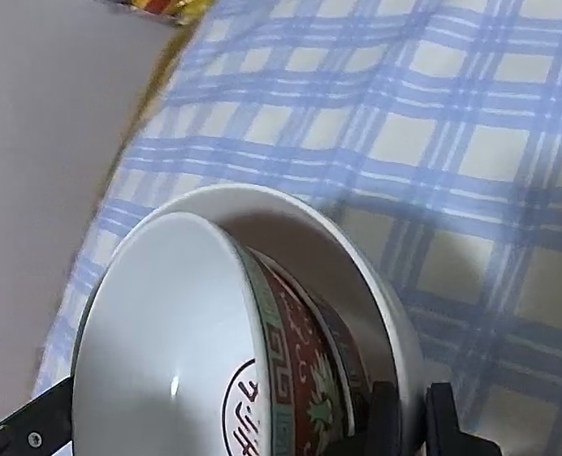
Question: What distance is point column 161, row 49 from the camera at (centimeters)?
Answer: It's 120.8 cm away.

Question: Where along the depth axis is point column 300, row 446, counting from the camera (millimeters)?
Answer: 96 mm, roughly.

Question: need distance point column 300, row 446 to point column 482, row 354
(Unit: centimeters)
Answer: ~11.9 cm

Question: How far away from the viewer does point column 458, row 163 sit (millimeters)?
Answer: 227 mm.

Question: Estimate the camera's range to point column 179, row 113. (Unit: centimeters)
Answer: Looks like 40.4 cm.

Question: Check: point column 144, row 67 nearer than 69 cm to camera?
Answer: nope

